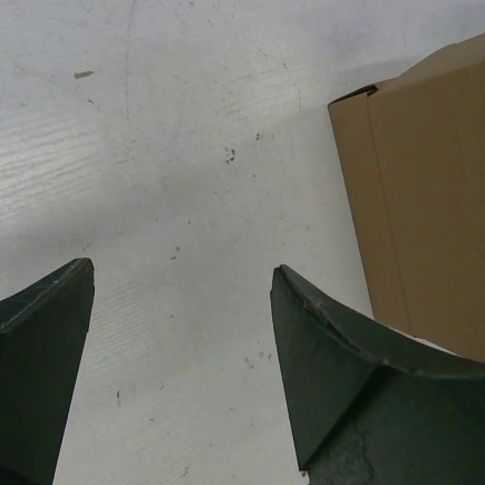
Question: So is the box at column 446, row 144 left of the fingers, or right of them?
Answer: right

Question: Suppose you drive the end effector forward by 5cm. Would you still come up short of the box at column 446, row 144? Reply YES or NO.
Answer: YES.

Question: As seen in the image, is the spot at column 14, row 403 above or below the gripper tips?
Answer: Below.

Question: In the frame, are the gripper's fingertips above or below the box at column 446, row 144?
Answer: Below.

